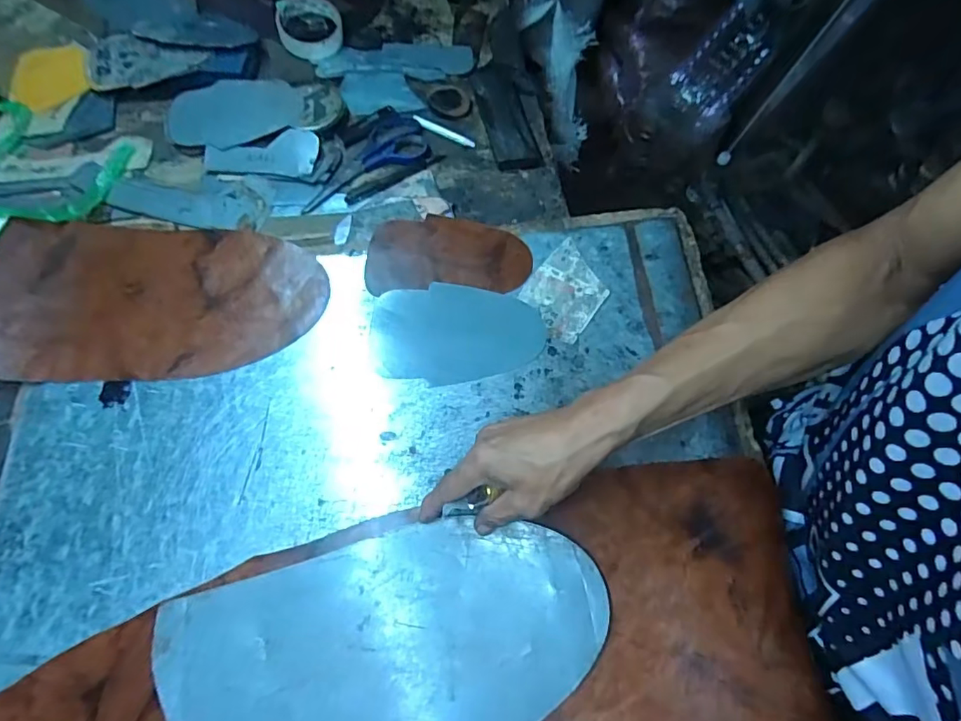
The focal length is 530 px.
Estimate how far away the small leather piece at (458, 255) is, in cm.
53.9
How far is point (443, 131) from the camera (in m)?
0.64
